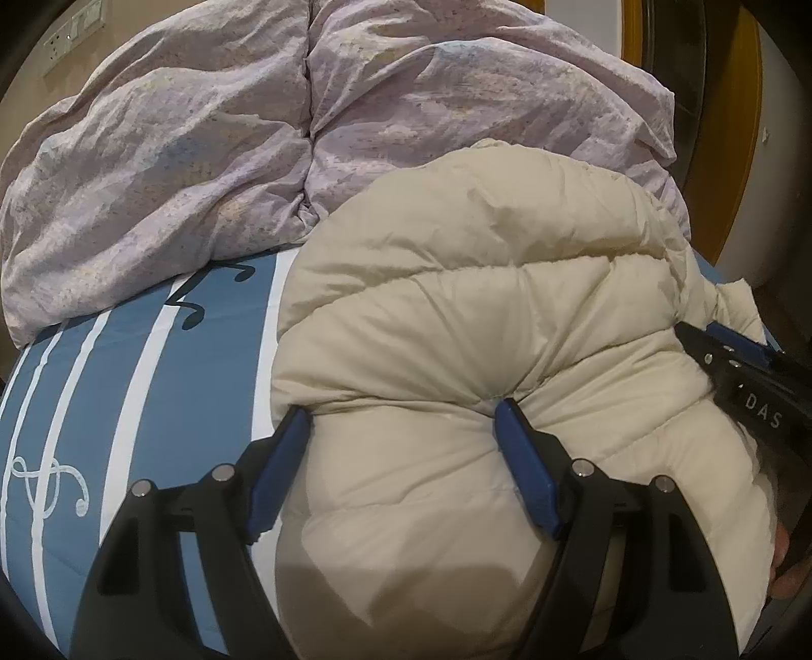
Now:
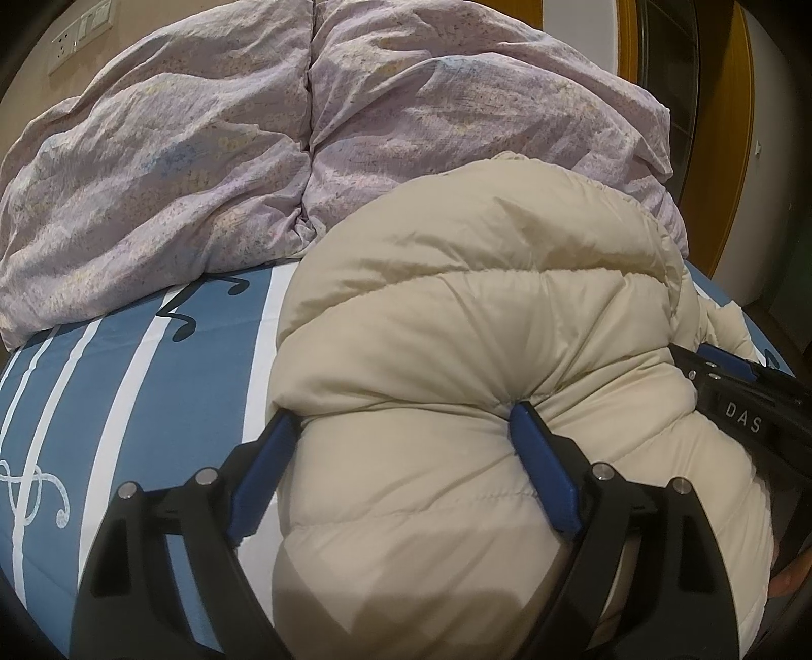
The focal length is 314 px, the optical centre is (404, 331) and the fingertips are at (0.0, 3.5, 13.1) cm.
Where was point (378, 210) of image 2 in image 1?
[356, 210]
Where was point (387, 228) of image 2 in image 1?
[364, 231]
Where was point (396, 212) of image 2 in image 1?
[374, 212]
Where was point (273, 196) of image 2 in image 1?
[276, 184]
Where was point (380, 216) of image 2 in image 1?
[358, 216]
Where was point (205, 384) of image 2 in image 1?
[216, 371]
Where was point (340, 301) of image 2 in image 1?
[326, 303]
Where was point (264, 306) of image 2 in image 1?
[269, 292]
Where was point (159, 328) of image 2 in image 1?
[168, 317]
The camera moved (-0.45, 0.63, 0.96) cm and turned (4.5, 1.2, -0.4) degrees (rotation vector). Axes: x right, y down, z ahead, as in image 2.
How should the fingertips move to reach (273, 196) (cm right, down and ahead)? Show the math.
Match in image 1: (276, 184)
Lens distortion: too large to triangulate
Depth ~ 27.8 cm
Right of the camera ~ -13.3 cm
Down from the camera ~ -13.7 cm
Offset = (right, down, depth) - fingertips = (-13.3, -13.7, 27.8) - (0.0, 3.5, 13.1) = (-13.3, -17.2, 14.7) cm
Is that point where the fingertips would close? no
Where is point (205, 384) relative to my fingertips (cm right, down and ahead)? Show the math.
Match in image 1: (216, 371)
Lens distortion: too large to triangulate
Depth ~ 18.5 cm
Right of the camera ~ -13.9 cm
Down from the camera ~ 3.7 cm
Offset = (right, down, depth) - fingertips = (-13.9, 3.7, 18.5) - (0.0, 3.5, 13.1) = (-13.9, 0.2, 5.4) cm
Is that point where the fingertips would close? no
